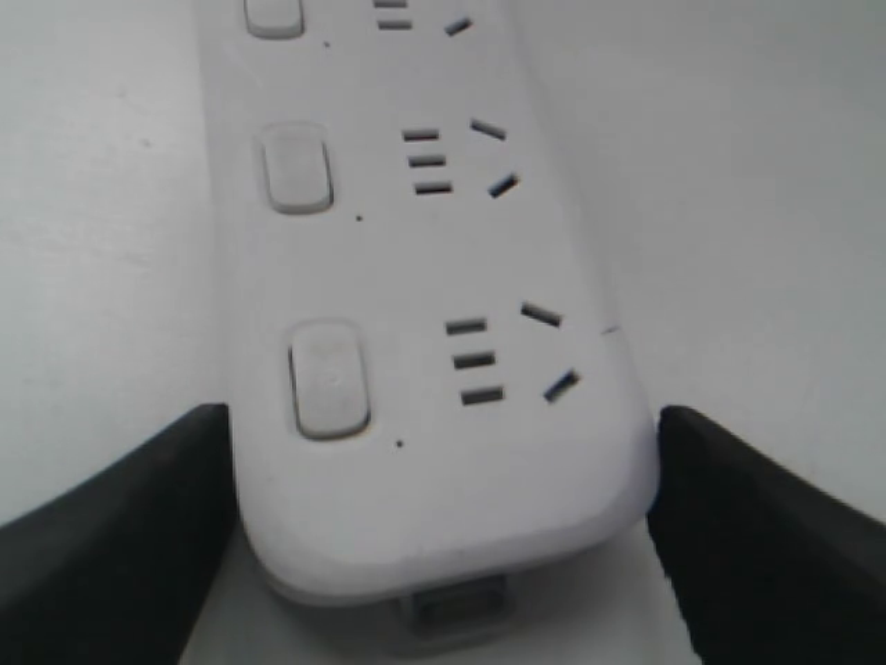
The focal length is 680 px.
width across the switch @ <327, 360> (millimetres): 11
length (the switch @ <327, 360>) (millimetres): 20
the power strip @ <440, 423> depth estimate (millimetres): 110
